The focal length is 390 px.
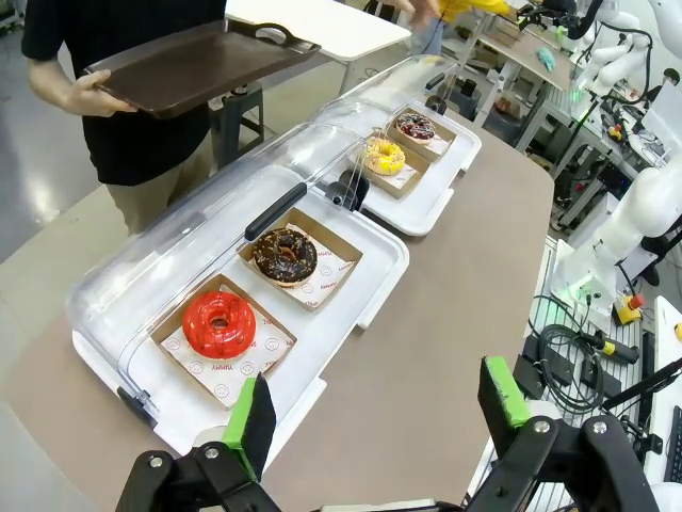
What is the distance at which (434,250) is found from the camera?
0.792m

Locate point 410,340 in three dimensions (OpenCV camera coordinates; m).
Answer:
(0.129, 0.127, 0.625)

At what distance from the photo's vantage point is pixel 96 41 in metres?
0.452

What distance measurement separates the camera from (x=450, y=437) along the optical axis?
0.536 metres

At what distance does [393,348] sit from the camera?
1.976 ft

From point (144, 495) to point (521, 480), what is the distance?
0.097 m

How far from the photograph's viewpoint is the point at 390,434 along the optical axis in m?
0.509

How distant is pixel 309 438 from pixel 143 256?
1.129 feet

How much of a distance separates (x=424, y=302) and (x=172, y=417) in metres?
0.471

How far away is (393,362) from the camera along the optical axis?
586 mm

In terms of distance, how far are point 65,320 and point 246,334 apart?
0.847ft

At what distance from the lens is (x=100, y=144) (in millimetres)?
629

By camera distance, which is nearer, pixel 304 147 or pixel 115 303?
pixel 115 303

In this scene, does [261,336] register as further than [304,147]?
No

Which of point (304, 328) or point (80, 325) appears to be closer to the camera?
point (80, 325)

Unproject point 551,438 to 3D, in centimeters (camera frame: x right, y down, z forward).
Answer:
(6.0, 4.8, 8.8)

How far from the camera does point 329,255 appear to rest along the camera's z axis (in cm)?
64.7

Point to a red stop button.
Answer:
[636,303]
